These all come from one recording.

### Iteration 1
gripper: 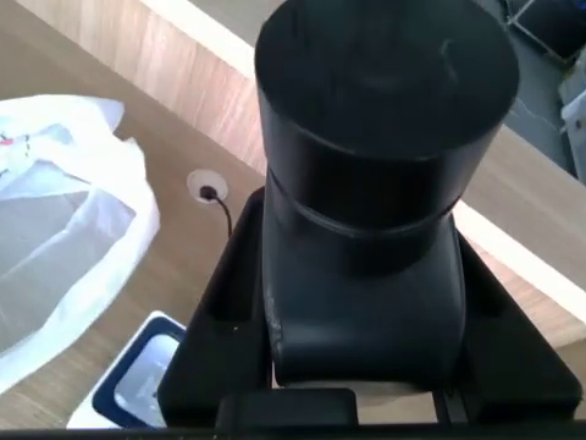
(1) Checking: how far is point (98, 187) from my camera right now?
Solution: It's 402 millimetres away.
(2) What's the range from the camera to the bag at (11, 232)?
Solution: Around 373 millimetres.
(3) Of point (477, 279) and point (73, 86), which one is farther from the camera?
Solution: Farther: point (73, 86)
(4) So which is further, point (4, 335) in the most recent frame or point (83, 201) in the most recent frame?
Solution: The farther one is point (83, 201) in the most recent frame.

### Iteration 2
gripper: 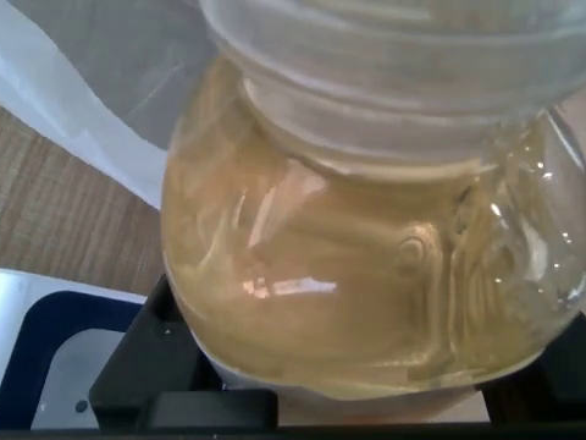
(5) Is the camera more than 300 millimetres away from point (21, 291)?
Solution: nope
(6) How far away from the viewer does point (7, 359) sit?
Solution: About 122 millimetres from the camera.
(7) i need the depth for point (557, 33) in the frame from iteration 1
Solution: The camera is 3589 millimetres from point (557, 33) in the frame from iteration 1.
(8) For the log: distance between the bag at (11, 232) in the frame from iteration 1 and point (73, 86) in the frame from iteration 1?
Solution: Around 200 millimetres, point to point.
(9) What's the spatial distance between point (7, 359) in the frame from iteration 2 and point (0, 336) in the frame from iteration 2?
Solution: Looks like 7 millimetres.
